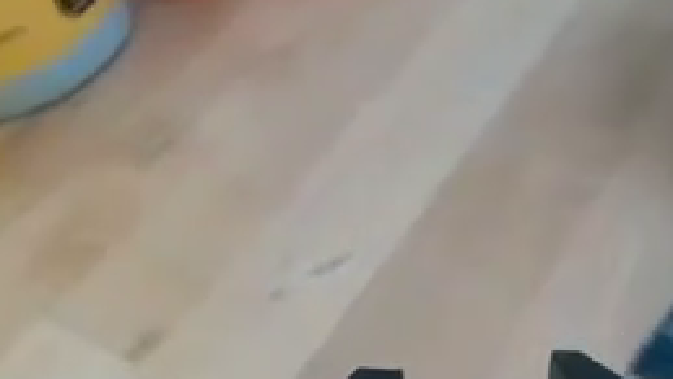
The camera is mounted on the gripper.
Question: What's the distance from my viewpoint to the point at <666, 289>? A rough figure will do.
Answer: ~218 millimetres

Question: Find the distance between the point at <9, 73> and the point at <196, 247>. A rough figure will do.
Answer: ~130 millimetres

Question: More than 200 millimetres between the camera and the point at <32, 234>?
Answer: yes

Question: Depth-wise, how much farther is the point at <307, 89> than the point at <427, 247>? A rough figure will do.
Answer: ~72 millimetres

